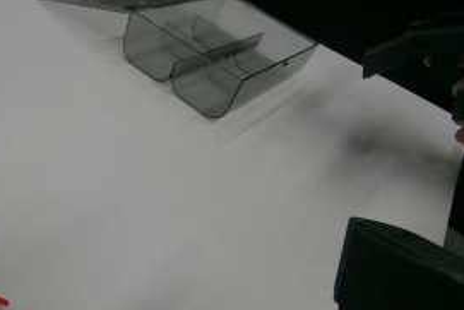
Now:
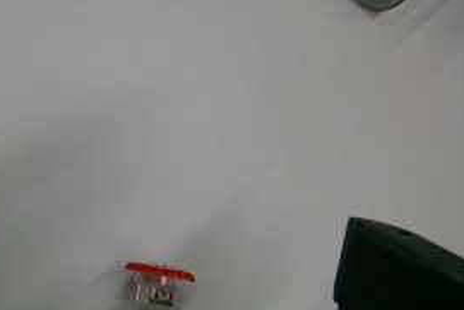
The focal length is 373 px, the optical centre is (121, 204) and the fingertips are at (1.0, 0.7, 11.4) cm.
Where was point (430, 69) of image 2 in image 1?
[254, 159]
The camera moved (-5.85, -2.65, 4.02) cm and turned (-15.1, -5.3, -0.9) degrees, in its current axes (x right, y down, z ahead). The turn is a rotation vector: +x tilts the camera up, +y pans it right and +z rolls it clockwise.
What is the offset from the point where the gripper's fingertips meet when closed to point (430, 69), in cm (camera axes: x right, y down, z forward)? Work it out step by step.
Match in image 1: (254, 159)
Lens distortion: small
With the camera's turn undone = (254, 159) rotated by (15.1, 5.3, 0.9) degrees = (307, 52)
Parallax in x = 307 - 430 = -123 px
Pixels from centre = 307 - 121 = 186 px
Depth = (focal length * move right - pixels from centre * move ahead) / parallax = (373 * (-5.85) - 186 * 4.02) / (-123) = (-2182.05 - 747.72) / (-123) = -2929.77 / (-123) = 23.8 cm
Right of the camera ≈ 19.9 cm
Down from the camera ≈ -8.7 cm
From the fingertips = (right, down, depth) - fingertips = (19.9, -8.7, 23.8) - (1.0, 0.7, 11.4) = (18.9, -9.4, 12.4) cm
Is that point where the fingertips would close? no
